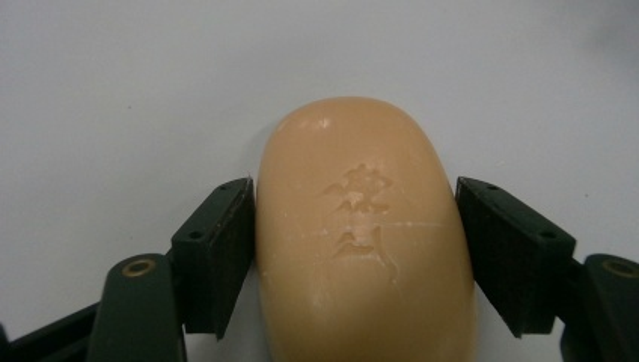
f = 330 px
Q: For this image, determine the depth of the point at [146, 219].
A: Approximately 0.108m.
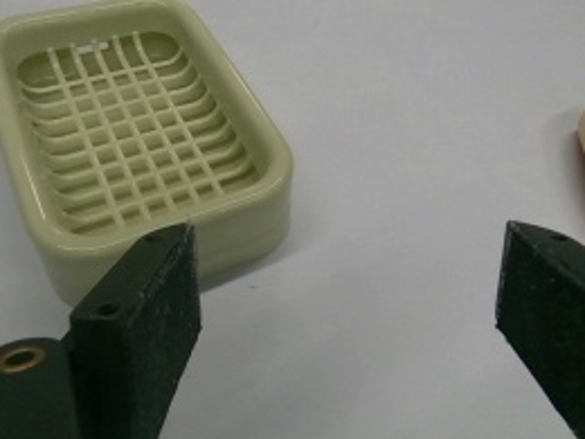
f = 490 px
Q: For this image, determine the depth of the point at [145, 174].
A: Approximately 0.173m.
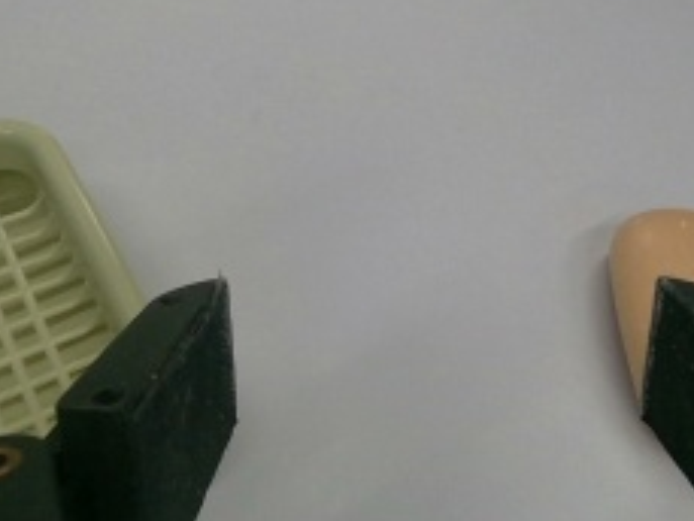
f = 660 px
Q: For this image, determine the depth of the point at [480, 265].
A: Approximately 0.226m.
